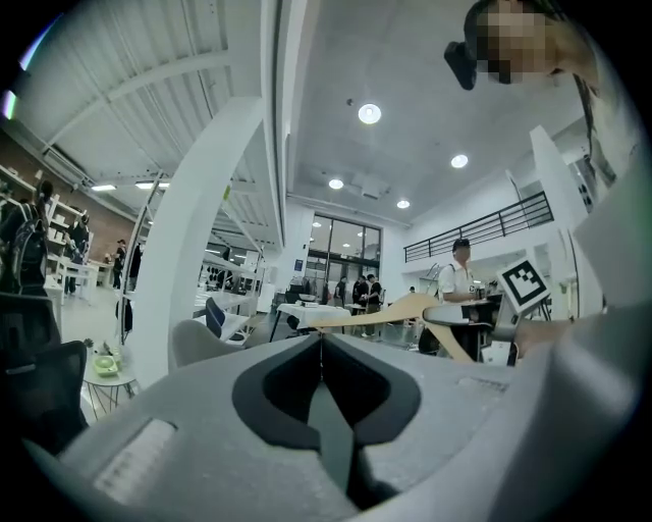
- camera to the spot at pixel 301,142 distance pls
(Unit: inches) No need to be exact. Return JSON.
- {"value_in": 165}
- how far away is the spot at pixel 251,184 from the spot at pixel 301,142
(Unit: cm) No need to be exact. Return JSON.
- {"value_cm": 321}
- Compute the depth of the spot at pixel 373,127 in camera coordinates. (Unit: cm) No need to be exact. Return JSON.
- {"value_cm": 344}
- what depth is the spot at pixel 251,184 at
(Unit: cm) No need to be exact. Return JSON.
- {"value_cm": 223}
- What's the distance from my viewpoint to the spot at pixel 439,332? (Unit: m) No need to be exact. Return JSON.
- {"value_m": 0.19}
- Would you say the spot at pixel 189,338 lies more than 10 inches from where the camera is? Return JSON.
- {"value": true}
